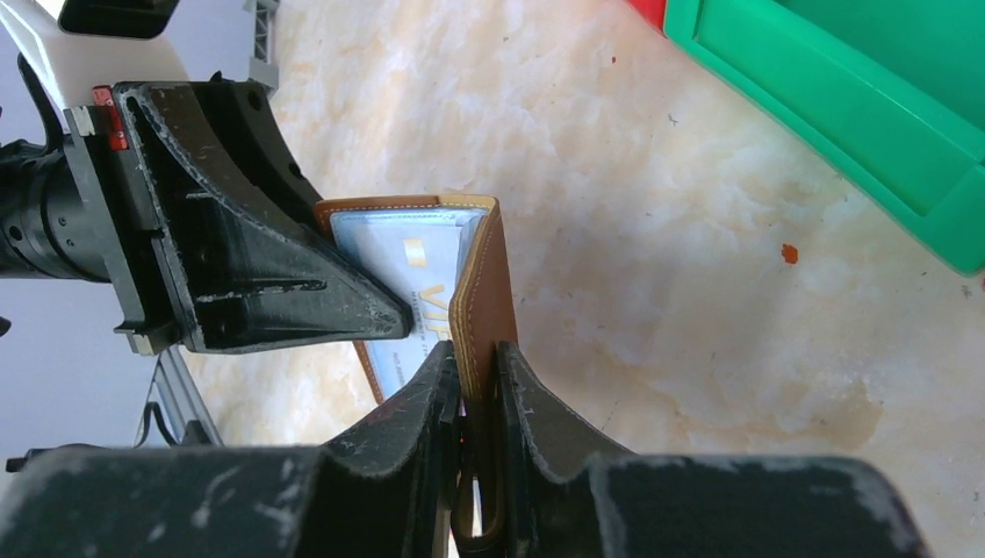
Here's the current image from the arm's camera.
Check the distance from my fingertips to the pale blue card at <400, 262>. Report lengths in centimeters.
5.3 centimeters
